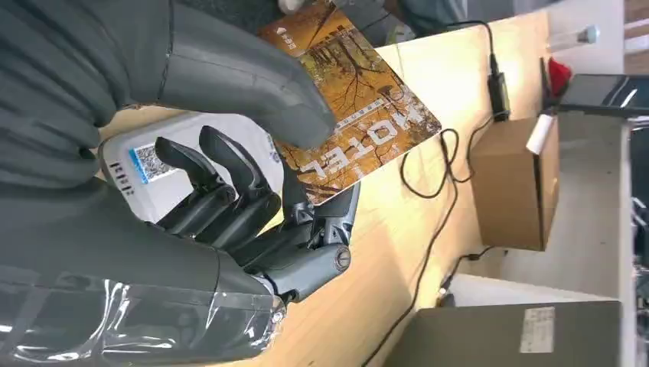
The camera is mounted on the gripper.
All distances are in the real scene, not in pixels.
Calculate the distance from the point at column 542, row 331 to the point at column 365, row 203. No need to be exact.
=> 234 millimeters
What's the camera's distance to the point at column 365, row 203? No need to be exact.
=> 428 millimeters
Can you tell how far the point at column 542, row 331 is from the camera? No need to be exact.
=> 343 millimeters
